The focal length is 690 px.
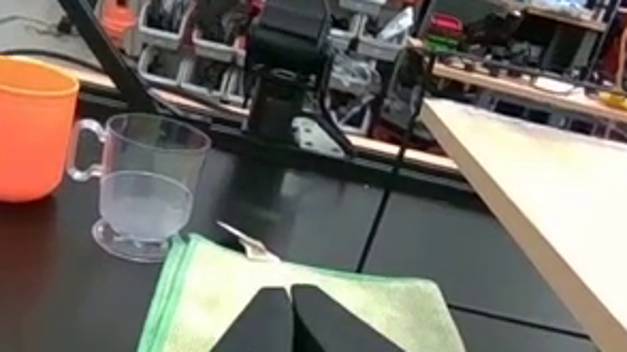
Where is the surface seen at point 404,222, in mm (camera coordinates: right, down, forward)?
(83, 45, 672)

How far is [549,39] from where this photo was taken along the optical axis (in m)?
3.780

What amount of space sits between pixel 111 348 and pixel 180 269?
0.101 meters

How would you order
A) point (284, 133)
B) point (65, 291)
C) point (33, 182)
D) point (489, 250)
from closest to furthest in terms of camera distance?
point (65, 291) < point (33, 182) < point (489, 250) < point (284, 133)

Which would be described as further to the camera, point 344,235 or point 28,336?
point 344,235

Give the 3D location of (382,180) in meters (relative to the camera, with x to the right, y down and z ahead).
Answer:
(0.070, 0.005, 0.741)

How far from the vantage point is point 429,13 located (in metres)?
2.753

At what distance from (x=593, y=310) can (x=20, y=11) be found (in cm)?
488.4

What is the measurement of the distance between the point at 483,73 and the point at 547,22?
4.828 feet

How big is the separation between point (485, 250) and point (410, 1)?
6.123 ft

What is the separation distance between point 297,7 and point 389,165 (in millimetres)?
198

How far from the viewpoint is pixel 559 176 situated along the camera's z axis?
0.372 m

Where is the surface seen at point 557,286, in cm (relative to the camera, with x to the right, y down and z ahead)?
(8.4, 3.9, 25.4)

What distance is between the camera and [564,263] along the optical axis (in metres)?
0.255

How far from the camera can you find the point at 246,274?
478 millimetres

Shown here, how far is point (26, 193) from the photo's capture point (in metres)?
0.483

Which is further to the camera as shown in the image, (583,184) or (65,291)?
(65,291)

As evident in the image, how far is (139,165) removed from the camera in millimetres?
452

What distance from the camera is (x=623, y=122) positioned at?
95.48 inches

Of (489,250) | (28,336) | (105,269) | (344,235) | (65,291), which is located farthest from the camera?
(489,250)

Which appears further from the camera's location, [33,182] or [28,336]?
[33,182]

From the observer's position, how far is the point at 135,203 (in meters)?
0.461

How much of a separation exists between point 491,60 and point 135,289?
8.108 ft
